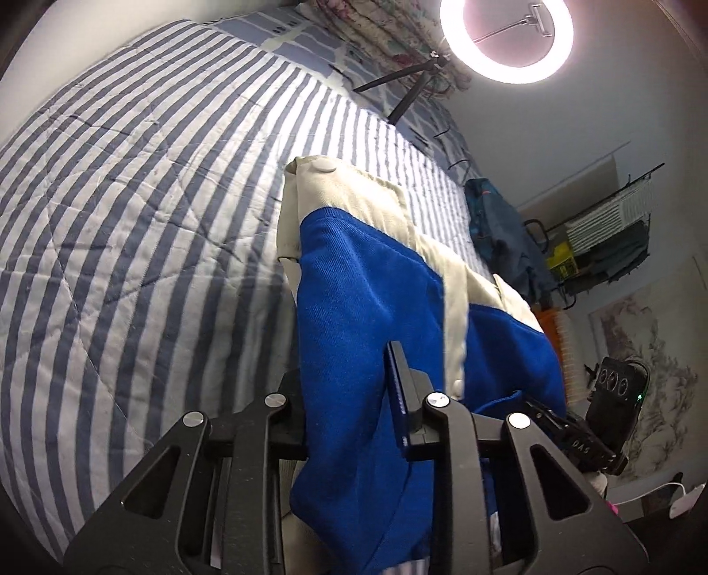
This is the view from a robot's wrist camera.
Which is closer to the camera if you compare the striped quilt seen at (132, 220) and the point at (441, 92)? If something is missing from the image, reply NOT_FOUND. striped quilt seen at (132, 220)
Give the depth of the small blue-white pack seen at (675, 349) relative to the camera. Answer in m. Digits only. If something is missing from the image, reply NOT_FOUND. NOT_FOUND
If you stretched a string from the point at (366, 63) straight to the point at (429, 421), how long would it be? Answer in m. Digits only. 0.965
